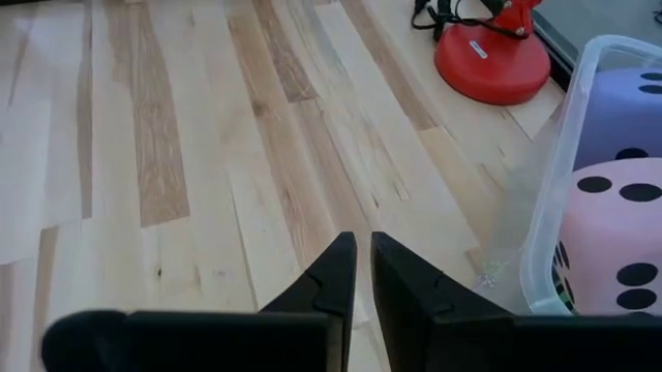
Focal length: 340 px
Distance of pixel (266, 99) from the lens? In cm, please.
About 41.1 cm from the camera.
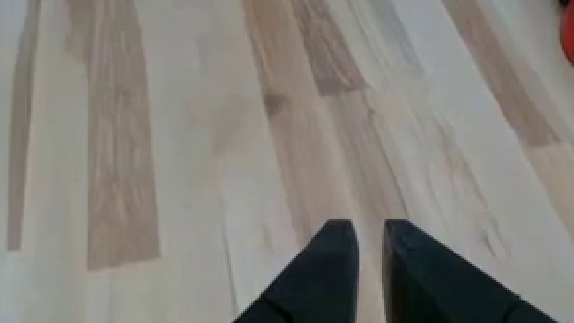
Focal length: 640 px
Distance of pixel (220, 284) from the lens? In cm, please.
About 40.2 cm from the camera.
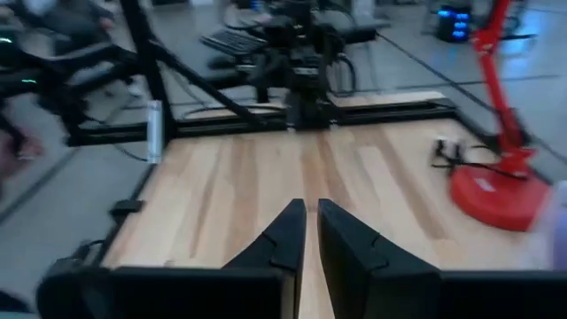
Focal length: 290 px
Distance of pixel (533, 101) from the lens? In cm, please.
About 258.6 cm from the camera.
